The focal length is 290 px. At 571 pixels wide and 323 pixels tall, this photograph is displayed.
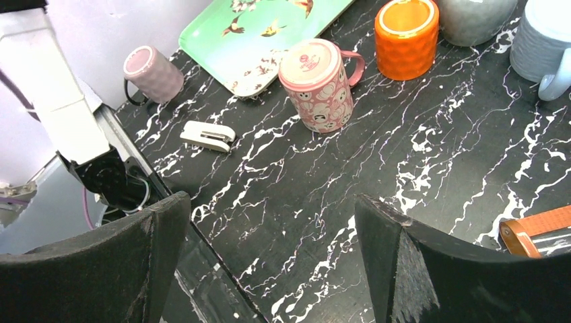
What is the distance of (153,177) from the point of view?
21.94 inches

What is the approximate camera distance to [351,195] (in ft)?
1.353

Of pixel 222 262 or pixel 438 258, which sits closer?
pixel 438 258

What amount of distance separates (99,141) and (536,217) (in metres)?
0.557

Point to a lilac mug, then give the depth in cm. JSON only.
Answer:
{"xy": [151, 71], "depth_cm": 56.7}

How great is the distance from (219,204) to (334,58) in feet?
0.942

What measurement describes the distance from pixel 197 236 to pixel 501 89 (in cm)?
50.0

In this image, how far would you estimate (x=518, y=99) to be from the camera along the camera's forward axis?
0.385 meters

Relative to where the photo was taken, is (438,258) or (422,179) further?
(422,179)

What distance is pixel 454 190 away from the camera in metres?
0.370

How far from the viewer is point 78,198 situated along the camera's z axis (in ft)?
1.996

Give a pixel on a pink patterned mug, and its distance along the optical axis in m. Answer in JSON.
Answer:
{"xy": [316, 81], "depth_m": 0.365}

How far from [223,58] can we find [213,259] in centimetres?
40.6

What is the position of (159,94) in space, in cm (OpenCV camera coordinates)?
(-26.6, -14.7, 61.0)

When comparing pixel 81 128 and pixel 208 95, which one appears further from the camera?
pixel 208 95

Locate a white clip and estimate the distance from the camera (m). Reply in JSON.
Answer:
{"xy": [209, 135], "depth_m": 0.517}

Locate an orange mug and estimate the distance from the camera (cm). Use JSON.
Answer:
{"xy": [407, 26], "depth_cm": 39.1}

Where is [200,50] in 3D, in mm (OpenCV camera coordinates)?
(-191, -254, 648)

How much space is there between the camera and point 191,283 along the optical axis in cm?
44.6

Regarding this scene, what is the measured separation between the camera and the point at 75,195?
616 millimetres

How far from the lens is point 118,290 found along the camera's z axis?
8.5cm
